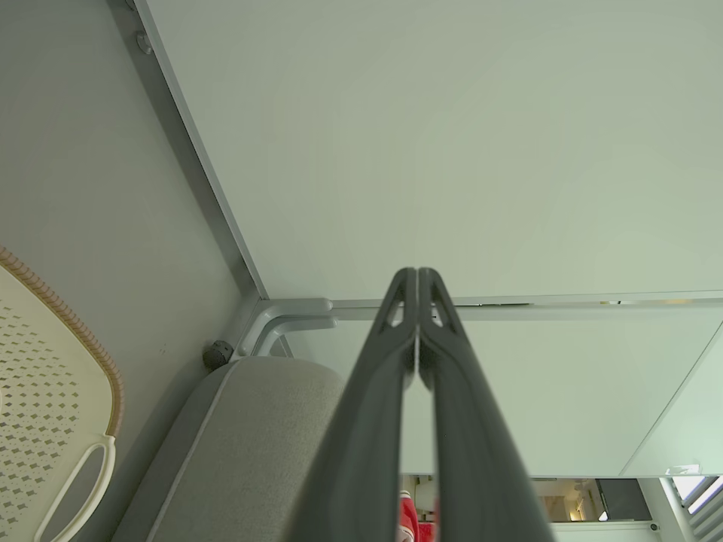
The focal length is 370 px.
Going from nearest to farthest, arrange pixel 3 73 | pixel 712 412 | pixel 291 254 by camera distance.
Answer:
pixel 3 73
pixel 291 254
pixel 712 412

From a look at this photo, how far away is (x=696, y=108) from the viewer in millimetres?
521

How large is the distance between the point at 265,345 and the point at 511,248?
634 mm

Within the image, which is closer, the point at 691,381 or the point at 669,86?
the point at 669,86

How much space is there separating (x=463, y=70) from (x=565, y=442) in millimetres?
1276

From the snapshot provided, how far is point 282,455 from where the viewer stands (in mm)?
588

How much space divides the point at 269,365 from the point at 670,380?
42.99 inches

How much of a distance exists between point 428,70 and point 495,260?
415 millimetres

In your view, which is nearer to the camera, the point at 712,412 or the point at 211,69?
the point at 211,69

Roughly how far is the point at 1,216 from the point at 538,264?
2.873 feet

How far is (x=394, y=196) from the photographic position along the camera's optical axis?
720 mm

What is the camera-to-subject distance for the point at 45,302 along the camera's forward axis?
0.367m

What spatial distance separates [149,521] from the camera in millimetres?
546

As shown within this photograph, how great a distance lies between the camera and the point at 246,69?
0.606 m

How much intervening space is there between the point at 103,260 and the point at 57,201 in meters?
0.107

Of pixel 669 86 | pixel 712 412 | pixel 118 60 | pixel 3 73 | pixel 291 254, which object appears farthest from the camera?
pixel 712 412

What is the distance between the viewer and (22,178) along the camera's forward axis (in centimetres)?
48.1

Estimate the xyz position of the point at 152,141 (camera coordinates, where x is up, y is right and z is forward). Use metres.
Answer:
(0.233, -0.372, 0.690)

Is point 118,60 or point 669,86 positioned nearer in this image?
point 669,86

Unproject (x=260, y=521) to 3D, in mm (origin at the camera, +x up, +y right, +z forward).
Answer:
(-341, -136, 520)

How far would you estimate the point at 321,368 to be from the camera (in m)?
0.741

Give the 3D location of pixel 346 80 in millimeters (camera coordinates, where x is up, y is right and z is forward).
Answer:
(309, -23, 592)

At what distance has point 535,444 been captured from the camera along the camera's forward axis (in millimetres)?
1266
